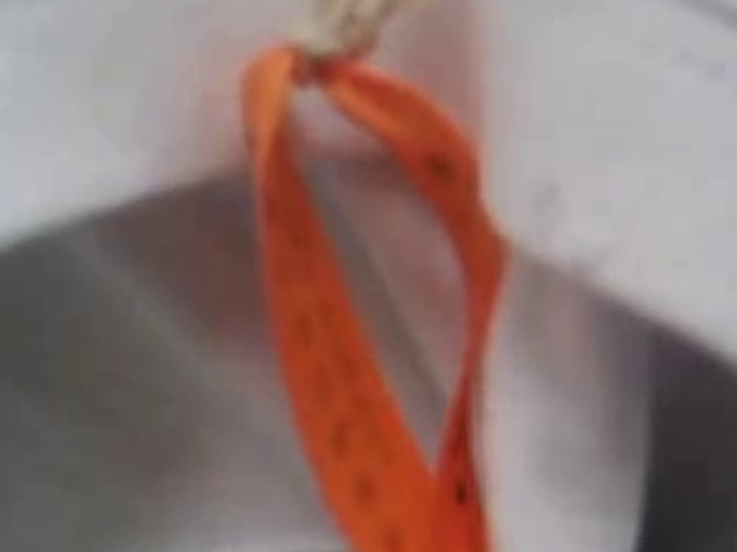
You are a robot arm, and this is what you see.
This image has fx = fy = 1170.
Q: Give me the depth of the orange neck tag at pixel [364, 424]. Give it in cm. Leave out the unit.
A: 10.4
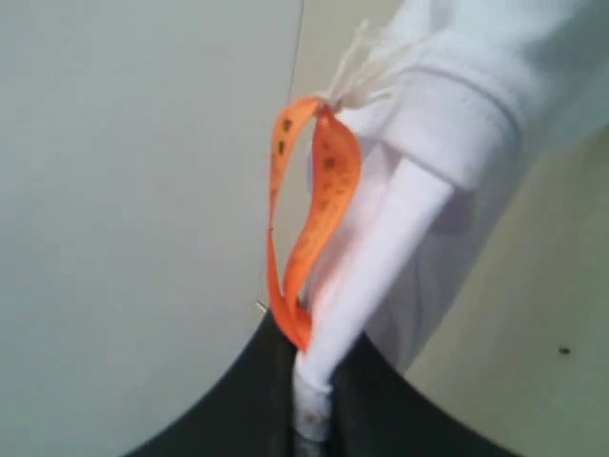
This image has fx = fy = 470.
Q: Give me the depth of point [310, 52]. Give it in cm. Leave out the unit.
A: 54.4
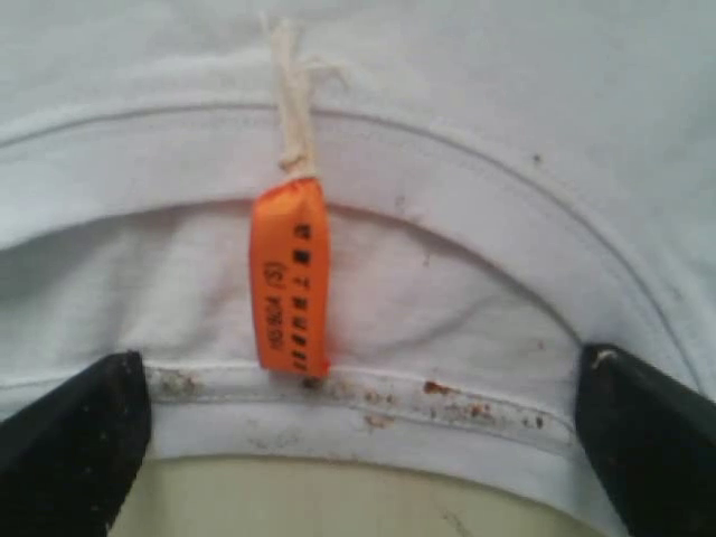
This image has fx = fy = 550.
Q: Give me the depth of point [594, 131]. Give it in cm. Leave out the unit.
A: 11.2
